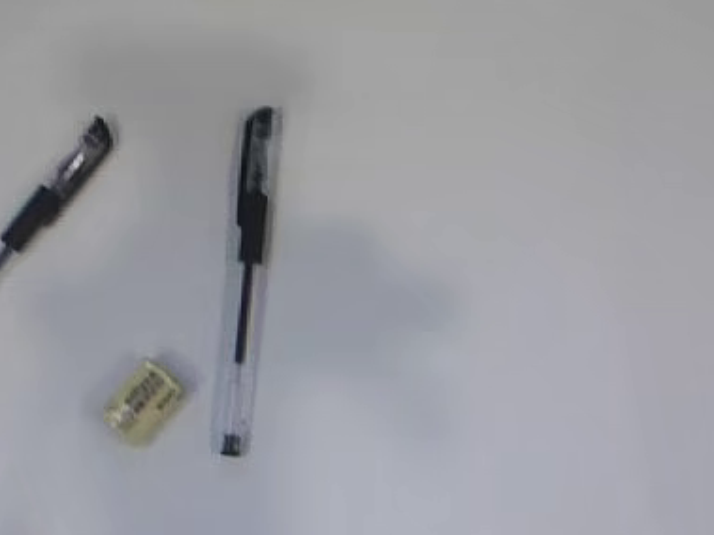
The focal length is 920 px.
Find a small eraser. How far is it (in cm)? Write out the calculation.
Location: (142, 398)
Endpoints: (119, 433), (173, 370)
Apparent size = √((173 − 119)² + (433 − 370)²) = 83 px
Actual size ≈ 3.4 cm
Depth = focal length × actual size ÷ apparent size = 920 × 3.4 ÷ 83 = 37.7 cm
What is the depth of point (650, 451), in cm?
39.1
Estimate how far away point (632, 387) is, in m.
0.39
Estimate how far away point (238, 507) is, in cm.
39.1
